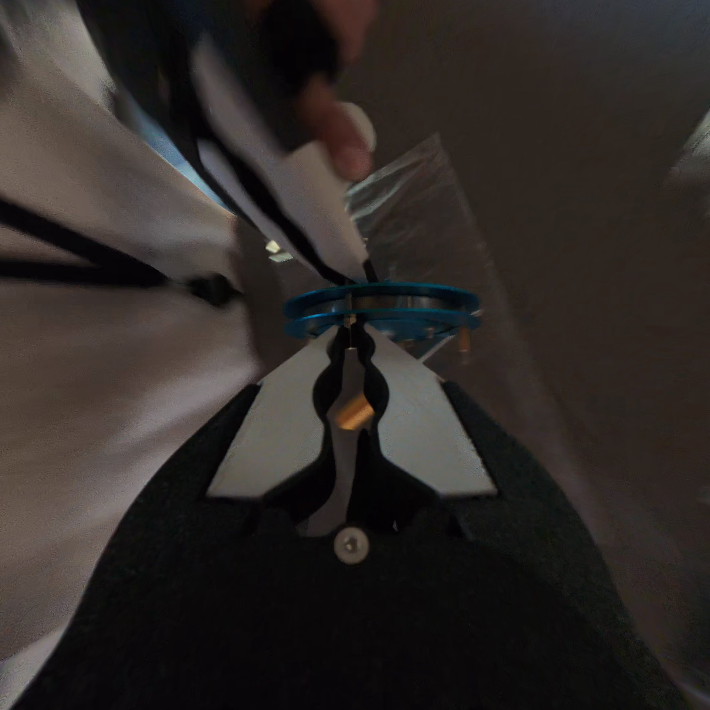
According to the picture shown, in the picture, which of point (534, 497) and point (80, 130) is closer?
point (534, 497)

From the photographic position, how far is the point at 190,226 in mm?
272

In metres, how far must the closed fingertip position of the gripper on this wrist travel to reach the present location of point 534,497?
0.11

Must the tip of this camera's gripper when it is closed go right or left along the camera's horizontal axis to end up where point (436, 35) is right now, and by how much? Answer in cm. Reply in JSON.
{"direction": "right", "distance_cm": 6.6}

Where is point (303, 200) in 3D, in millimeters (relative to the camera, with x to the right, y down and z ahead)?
(-21, -62, 119)

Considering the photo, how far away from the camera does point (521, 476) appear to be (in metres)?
0.07

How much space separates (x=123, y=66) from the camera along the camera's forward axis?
0.12 metres

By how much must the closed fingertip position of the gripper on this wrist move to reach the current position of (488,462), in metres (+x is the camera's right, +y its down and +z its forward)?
(0.032, 0.040, -0.082)

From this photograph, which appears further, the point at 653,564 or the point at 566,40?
the point at 566,40

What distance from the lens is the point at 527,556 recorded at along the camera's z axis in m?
0.05

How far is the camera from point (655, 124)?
0.19 m

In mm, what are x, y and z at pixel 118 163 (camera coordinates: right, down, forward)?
(-178, -145, 225)

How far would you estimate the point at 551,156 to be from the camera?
8.17 inches

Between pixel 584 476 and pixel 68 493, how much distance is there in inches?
12.53

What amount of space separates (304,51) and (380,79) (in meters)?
0.20

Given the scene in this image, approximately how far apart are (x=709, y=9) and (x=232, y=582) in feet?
1.18

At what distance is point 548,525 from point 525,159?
248mm

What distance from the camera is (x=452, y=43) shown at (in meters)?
0.23

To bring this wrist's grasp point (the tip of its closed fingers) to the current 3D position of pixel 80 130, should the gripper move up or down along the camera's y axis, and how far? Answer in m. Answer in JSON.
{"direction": "up", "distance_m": 0.141}

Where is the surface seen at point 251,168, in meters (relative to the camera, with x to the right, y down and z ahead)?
(-0.043, -0.077, 0.122)

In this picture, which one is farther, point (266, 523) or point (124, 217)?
point (124, 217)

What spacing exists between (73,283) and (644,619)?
1.349 ft

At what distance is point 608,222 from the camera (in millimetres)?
195

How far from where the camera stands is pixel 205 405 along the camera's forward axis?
0.815 ft

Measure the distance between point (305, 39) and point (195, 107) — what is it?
0.168 ft

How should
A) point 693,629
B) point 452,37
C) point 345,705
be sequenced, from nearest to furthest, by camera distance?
point 345,705 < point 693,629 < point 452,37

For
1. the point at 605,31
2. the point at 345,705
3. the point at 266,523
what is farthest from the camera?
the point at 605,31
